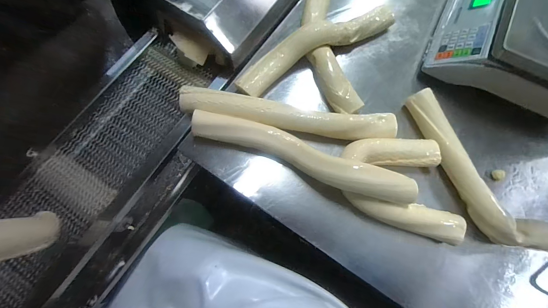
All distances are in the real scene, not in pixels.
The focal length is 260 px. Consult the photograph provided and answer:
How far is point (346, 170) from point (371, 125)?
0.333ft

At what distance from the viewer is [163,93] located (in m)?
0.534

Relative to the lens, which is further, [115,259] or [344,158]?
[115,259]

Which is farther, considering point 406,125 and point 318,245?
point 406,125

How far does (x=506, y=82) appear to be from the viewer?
471 mm

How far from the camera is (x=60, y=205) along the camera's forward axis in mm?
484

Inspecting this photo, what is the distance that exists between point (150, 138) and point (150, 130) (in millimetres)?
18

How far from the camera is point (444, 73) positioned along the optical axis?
51.3cm

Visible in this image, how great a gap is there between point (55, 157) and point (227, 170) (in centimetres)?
34.0

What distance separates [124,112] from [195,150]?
0.178m

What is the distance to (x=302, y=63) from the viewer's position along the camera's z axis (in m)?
0.548

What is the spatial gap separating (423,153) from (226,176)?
350mm

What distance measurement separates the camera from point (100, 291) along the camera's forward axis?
1.679 ft

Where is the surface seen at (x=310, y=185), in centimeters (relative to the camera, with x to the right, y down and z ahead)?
(6.6, 5.7, 47.3)

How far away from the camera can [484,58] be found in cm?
44.8

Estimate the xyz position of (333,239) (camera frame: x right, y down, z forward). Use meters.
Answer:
(0.104, 0.149, 0.458)

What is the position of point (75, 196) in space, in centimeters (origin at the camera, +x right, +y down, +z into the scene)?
(-36.9, 7.9, 48.8)

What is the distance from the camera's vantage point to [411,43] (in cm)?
56.6

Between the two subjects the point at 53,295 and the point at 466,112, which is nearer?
the point at 53,295

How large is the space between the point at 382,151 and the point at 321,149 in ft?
0.344

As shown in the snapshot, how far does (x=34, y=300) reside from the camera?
40.2cm
